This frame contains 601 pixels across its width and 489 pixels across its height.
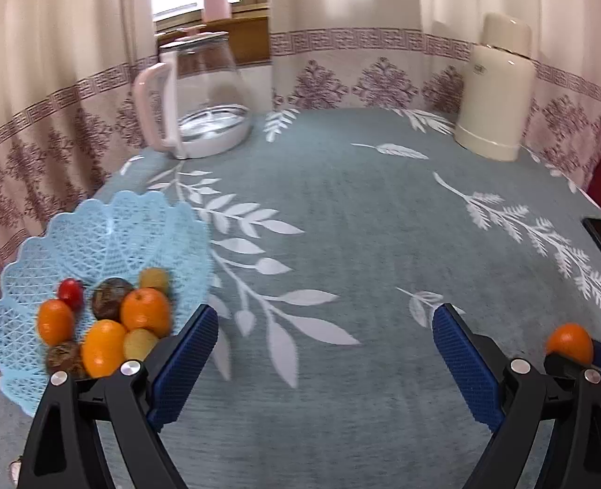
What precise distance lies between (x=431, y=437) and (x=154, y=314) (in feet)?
0.62

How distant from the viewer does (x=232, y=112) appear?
1.458 ft

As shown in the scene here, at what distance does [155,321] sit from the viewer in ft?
0.56

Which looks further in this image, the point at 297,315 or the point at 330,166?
the point at 330,166

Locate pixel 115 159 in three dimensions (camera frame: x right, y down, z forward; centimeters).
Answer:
(-45.4, -19.7, 57.4)

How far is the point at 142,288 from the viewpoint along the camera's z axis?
188mm

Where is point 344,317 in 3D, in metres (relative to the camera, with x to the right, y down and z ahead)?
(0.031, 0.052, 0.199)

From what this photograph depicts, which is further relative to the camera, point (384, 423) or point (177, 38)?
point (177, 38)

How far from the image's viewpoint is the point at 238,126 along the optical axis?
431 mm

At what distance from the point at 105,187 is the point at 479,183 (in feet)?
1.74

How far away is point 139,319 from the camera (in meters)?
0.17

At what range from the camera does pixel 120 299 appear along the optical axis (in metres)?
0.18

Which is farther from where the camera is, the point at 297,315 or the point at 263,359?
the point at 297,315

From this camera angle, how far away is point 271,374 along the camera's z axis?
17.0 centimetres

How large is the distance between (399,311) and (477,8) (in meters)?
0.69

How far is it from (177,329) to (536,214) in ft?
1.29

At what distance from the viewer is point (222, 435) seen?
137mm
